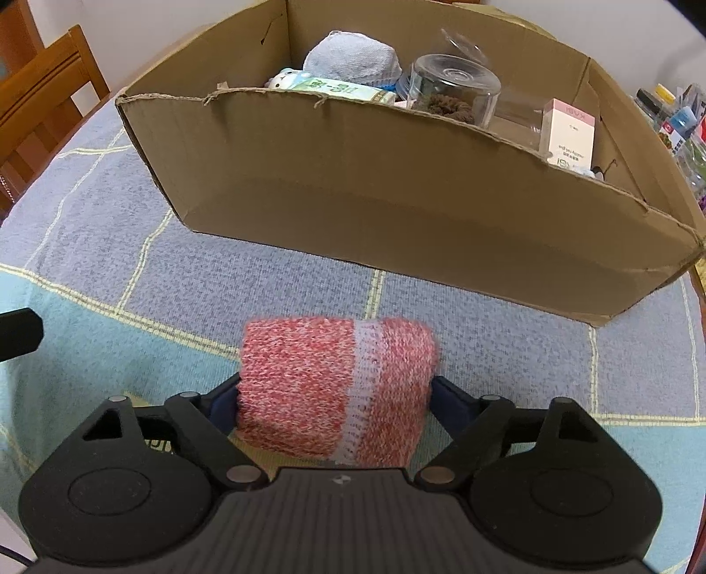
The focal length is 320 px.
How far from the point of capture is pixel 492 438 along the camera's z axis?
2.68 inches

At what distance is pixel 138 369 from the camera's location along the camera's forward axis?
0.164 metres

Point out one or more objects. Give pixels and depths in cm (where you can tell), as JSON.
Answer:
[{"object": "clear plastic tub", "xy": [455, 86]}, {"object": "cardboard box", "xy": [397, 194], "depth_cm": 13.4}, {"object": "pale pink carton", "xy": [569, 133], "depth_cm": 19.0}, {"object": "blue checked towel", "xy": [508, 345], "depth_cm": 17.3}, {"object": "rolled sock", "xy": [336, 389], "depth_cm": 11.7}, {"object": "green packet", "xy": [336, 86], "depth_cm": 19.7}]

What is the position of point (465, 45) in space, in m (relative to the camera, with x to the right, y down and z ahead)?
(0.111, -0.230, 0.211)

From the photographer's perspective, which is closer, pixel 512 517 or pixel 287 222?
pixel 512 517

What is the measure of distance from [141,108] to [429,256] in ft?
0.535

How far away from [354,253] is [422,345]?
0.254 feet

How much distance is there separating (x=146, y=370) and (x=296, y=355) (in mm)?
108

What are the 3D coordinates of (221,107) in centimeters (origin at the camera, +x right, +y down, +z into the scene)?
(-4.8, -7.8, 10.8)

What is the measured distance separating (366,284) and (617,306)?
17.0 cm

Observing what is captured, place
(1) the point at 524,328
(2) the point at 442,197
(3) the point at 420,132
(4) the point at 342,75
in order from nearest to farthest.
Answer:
(3) the point at 420,132, (2) the point at 442,197, (1) the point at 524,328, (4) the point at 342,75

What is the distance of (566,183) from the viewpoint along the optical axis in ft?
0.321

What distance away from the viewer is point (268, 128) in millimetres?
116

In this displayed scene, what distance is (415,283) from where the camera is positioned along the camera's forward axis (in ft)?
0.622

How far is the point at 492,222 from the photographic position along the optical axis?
0.432 ft

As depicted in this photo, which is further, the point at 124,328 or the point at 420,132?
the point at 124,328

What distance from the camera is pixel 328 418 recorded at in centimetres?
11.6

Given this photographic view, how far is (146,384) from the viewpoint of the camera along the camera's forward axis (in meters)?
0.160
